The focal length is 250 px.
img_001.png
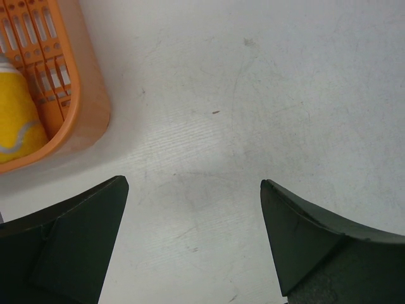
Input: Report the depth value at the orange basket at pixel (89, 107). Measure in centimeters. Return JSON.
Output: {"answer_cm": 28.3}
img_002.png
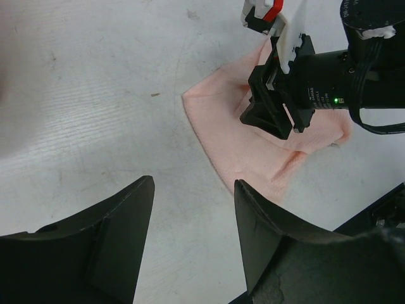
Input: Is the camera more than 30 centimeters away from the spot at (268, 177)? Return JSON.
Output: {"answer": true}
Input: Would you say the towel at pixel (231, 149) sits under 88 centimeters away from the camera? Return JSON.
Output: {"answer": true}
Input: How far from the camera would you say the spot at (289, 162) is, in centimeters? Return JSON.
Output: {"answer_cm": 43.5}
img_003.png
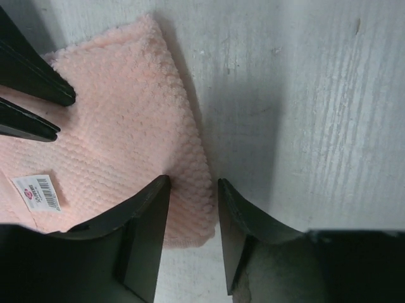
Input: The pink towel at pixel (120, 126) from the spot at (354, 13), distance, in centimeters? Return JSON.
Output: {"answer_cm": 12.9}
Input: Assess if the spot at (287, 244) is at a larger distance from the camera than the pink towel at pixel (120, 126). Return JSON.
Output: {"answer": false}
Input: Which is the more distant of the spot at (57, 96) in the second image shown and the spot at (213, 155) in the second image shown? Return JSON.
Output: {"answer": "spot at (213, 155) in the second image shown"}
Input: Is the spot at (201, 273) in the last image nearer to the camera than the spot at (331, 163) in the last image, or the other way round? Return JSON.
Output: {"answer": "spot at (331, 163) in the last image"}
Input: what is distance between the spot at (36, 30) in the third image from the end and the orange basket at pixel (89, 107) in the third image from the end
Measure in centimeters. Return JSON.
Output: {"answer_cm": 22.2}
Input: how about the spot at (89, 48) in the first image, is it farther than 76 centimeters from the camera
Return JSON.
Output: {"answer": false}
